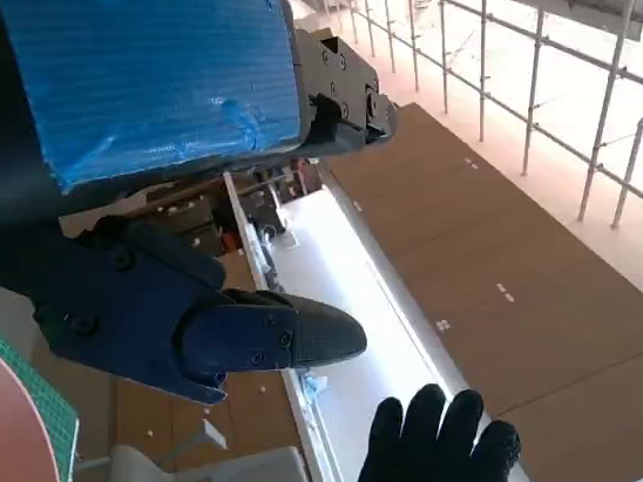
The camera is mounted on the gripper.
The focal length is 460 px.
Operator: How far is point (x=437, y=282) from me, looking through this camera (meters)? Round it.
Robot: 2.38
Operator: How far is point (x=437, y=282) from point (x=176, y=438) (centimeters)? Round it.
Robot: 143
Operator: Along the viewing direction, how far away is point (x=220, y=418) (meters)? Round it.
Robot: 1.97
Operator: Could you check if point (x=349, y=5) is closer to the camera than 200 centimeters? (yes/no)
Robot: no
